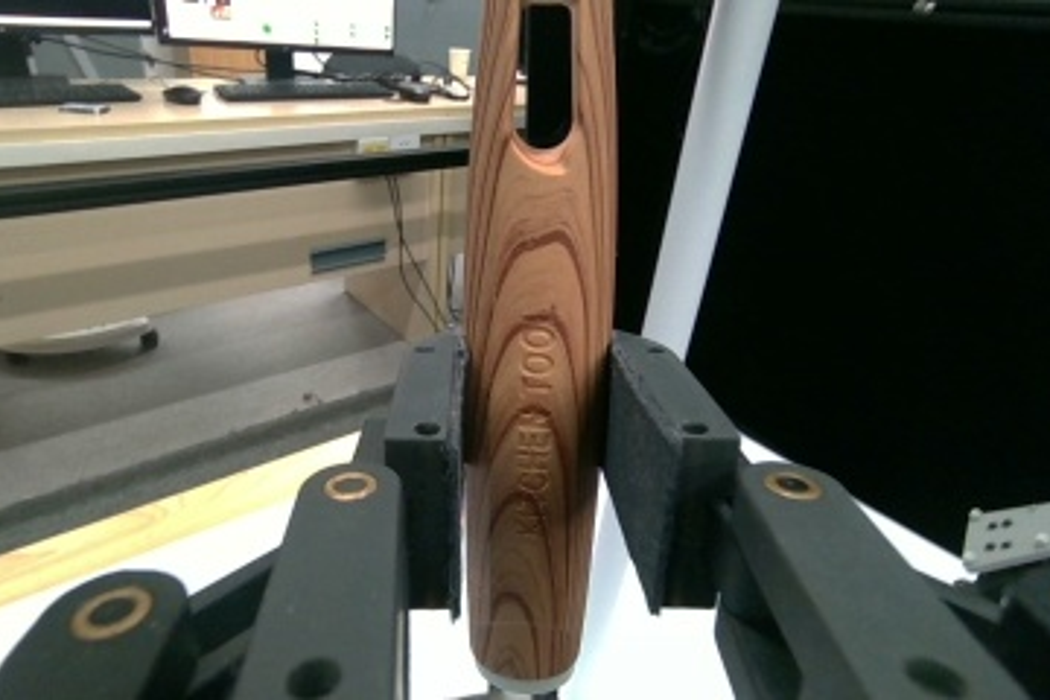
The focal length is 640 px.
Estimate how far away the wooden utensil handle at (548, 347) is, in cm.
9.8
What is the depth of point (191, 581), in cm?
44.7
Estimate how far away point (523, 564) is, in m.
0.108
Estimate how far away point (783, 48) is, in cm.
106.0
